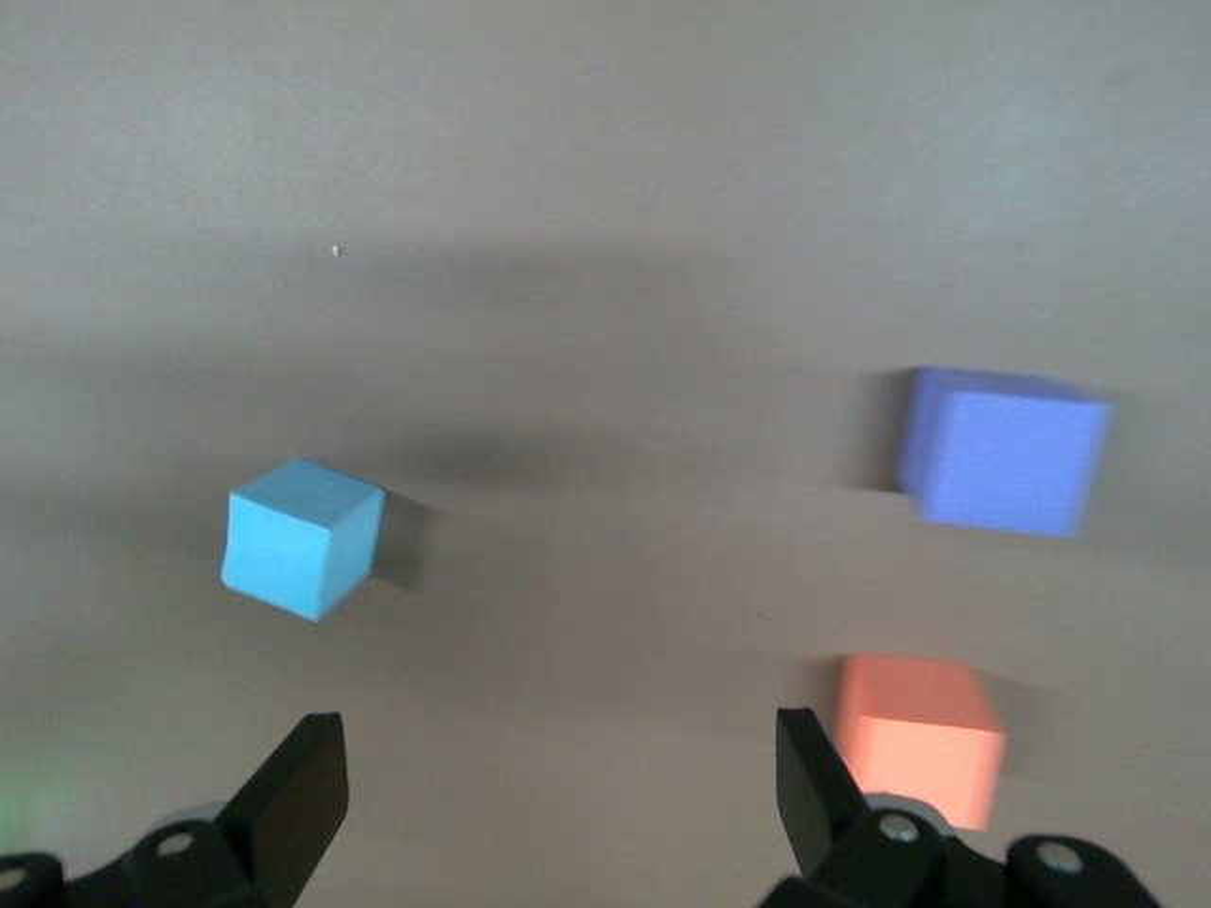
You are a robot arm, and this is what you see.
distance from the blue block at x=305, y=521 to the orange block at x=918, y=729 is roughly 13.1 inches
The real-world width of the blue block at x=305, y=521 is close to 3.4 inches.
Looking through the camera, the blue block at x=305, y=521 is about 15.4 inches away.
